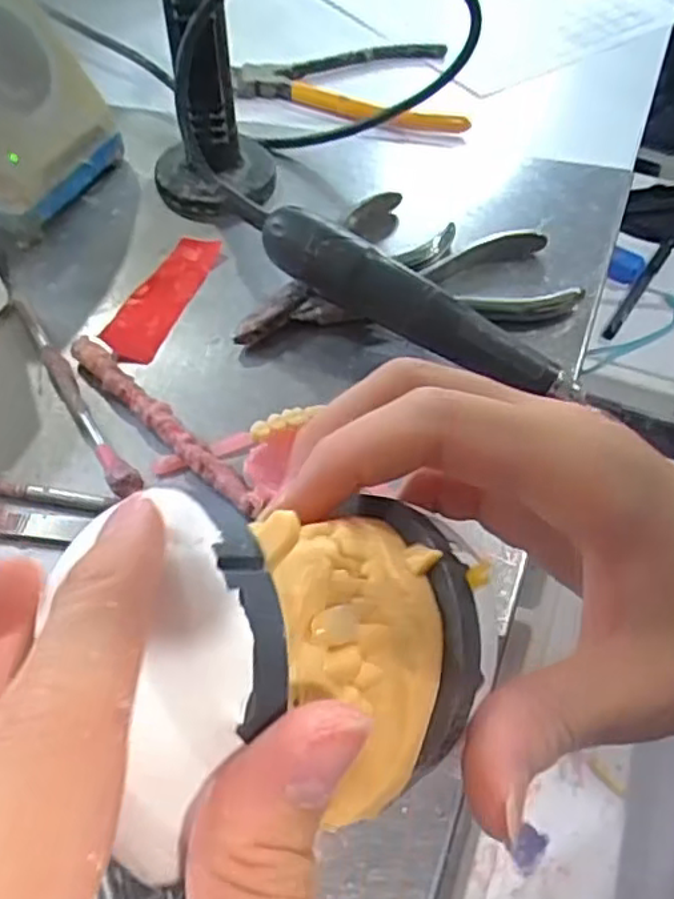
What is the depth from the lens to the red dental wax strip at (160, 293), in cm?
33.5
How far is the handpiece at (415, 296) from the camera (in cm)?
30.8
